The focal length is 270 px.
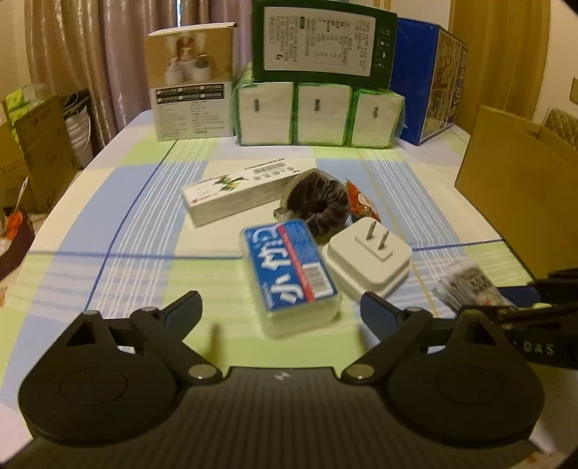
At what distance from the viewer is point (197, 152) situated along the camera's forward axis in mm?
373

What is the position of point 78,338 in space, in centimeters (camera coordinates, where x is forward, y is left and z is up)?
(6.7, 6.9, -3.8)

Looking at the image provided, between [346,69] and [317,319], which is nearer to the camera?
[317,319]

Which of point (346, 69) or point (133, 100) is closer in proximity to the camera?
point (346, 69)

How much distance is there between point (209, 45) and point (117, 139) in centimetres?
25.1

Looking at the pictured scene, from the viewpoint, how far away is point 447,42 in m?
0.322

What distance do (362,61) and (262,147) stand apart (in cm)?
19.7

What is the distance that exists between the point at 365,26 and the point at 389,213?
10.21 inches

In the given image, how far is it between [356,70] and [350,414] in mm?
393

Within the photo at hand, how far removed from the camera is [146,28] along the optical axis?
0.925 metres

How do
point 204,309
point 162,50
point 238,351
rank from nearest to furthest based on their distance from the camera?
point 238,351 < point 204,309 < point 162,50

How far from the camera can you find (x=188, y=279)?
0.686ft

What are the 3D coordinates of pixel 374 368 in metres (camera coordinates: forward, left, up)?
(0.061, -0.024, -0.037)

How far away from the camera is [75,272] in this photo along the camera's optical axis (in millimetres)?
202

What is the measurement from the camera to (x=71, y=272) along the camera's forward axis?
0.201 m

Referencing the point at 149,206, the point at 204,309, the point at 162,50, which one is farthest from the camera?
the point at 162,50

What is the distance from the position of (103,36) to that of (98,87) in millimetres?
282

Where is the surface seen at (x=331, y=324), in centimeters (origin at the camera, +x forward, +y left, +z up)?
(18.4, -3.6, -6.9)

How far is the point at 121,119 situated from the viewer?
120.5 cm

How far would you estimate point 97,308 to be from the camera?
177 mm

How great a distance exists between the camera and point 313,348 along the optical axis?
169mm

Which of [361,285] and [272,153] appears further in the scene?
[272,153]

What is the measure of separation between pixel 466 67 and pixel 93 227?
2.838 ft
